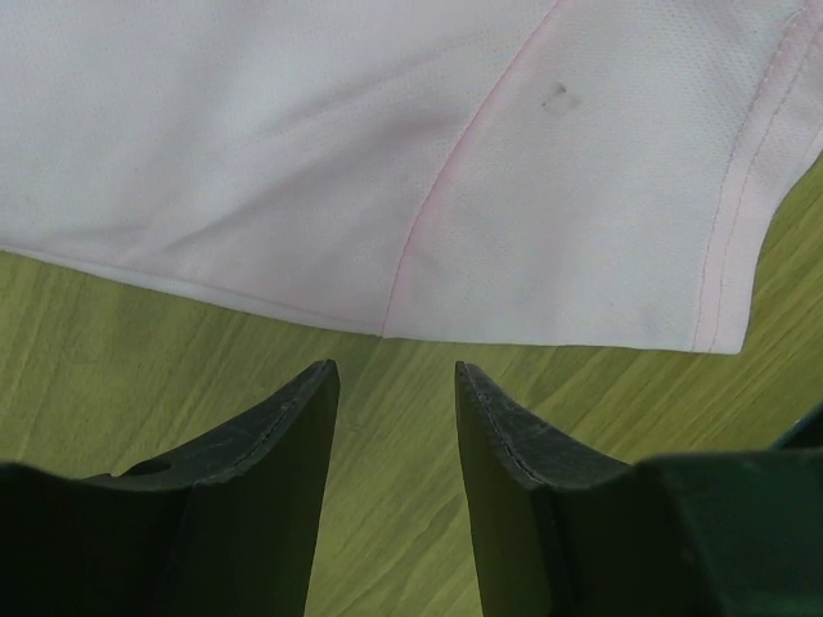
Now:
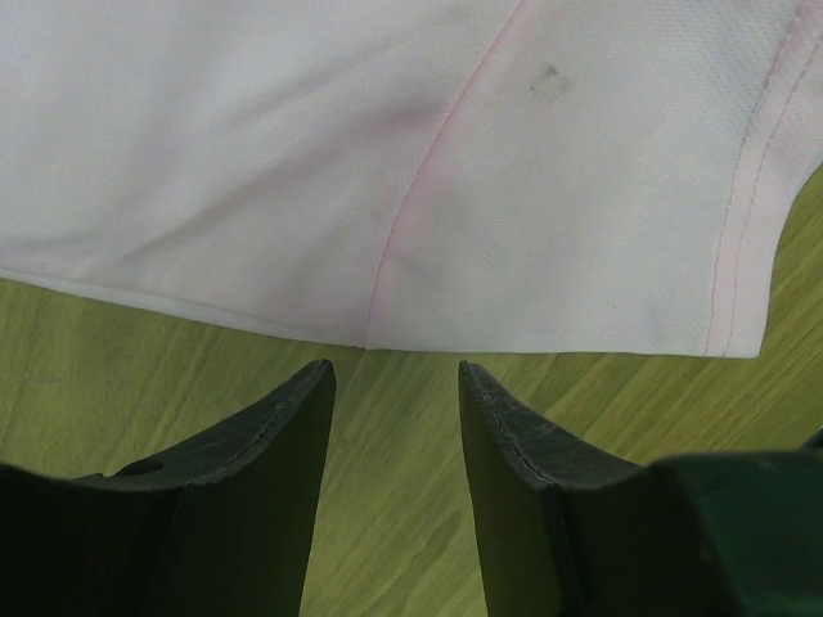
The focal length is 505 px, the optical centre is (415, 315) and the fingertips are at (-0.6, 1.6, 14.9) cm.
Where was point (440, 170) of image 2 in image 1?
[458, 175]
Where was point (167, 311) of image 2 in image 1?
[200, 298]
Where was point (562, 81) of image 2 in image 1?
[571, 98]
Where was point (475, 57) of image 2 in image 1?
[494, 75]
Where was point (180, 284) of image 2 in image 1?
[214, 273]
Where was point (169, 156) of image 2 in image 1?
[211, 155]
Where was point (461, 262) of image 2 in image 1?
[473, 260]
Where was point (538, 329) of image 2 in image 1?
[541, 323]
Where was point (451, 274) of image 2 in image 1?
[464, 270]
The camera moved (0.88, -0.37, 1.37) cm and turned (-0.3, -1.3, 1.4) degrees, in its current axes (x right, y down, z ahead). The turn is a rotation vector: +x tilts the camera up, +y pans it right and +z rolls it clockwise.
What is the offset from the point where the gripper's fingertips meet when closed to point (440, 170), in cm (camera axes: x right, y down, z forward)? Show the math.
Same point in image 1: (458, 175)
Lens distortion: small
Without the rotation = (458, 175) rotated by (0.3, 1.3, -1.4) degrees = (466, 171)
Disparity in x = 466 - 440 = 26 px
Pixels from centre = 466 - 415 = 51 px
Depth = (focal length * move right - pixels from centre * move ahead) / disparity = (505 * 0.88 - 51 * 1.37) / 26 = (444.4 - 69.87) / 26 = 374.53 / 26 = 14.4 cm
Right of the camera = (x - centre x) * depth / focal length = (440 - 415) * 14.4 / 505 = 0.7 cm
Down from the camera = (y - centre y) * depth / focal length = (170 - 315) * 14.4 / 505 = -4.1 cm
Offset = (right, down, depth) - fingertips = (0.7, -4.1, 14.4) - (-0.6, 1.6, 14.9) = (1.3, -5.7, -0.5) cm
Between the fingers? no
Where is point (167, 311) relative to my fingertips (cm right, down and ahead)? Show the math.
Same point in image 1: (200, 298)
Lens distortion: small
Without the rotation = (200, 298) rotated by (0.3, 1.3, -1.4) degrees = (213, 301)
Disparity in x = 213 - 167 = 46 px
Pixels from centre = 213 - 415 = -202 px
Depth = (focal length * move right - pixels from centre * move ahead) / disparity = (505 * 0.88 - (-202) * 1.37) / 46 = (444.4 - (-276.74)) / 46 = 721.14 / 46 = 15.7 cm
Right of the camera = (x - centre x) * depth / focal length = (167 - 415) * 15.7 / 505 = -7.7 cm
Down from the camera = (y - centre y) * depth / focal length = (311 - 315) * 15.7 / 505 = -0.1 cm
Offset = (right, down, depth) - fingertips = (-7.7, -0.1, 15.7) - (-0.6, 1.6, 14.9) = (-7.1, -1.7, 0.8) cm
Between the fingers? no
